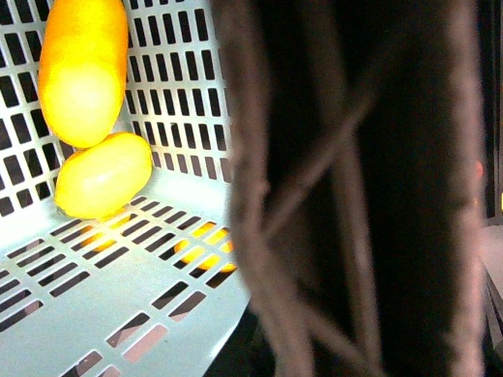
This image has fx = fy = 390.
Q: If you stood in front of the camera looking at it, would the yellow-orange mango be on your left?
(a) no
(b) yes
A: a
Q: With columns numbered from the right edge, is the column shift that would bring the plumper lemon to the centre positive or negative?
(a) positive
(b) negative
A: b
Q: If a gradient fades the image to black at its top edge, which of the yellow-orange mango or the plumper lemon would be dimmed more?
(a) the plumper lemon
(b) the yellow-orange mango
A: b
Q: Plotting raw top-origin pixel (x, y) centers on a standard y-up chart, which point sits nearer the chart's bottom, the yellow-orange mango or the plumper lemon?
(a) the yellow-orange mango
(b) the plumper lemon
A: a
